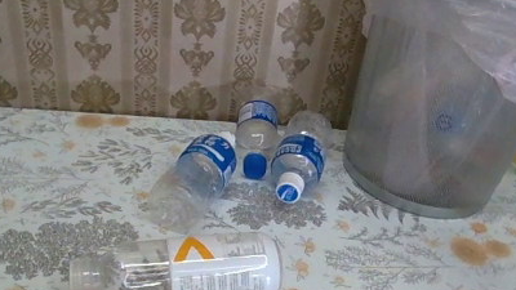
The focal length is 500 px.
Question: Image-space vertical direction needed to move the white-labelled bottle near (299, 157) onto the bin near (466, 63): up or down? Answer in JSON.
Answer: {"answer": "up"}

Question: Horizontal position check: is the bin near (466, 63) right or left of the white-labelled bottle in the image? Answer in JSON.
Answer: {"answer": "right"}

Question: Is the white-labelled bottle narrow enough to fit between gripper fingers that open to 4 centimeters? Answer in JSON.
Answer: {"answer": false}

